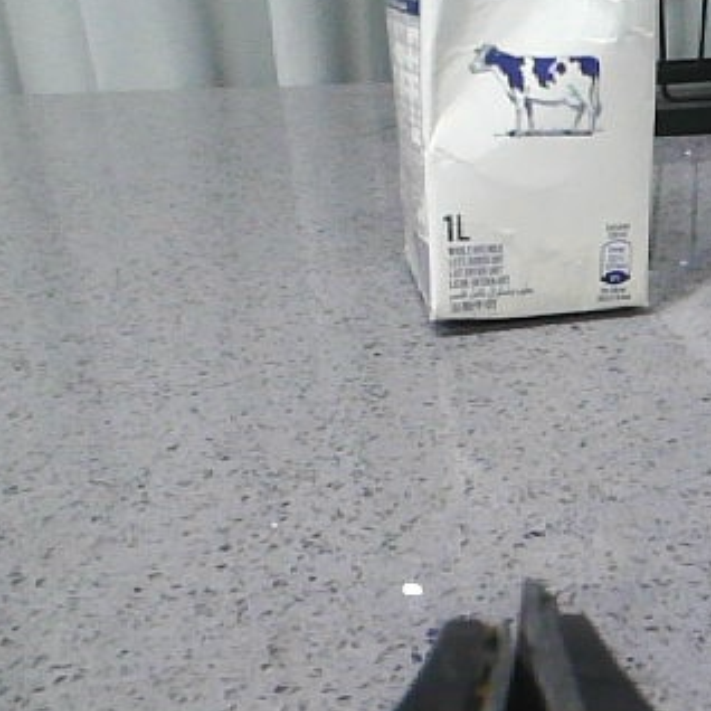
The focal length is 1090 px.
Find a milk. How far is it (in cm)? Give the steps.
Position in the image: (526, 48)
Edges: (399, 134), (651, 134)
Size in pixels = 651 - 399 = 252 px
Actual size ≈ 8.0 cm
Depth = focal length × actual size / size in pixels = 1090 × 8.0 / 252 = 34.6 cm
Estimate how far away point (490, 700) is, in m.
0.097
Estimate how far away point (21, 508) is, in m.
0.274
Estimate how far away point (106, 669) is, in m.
0.219
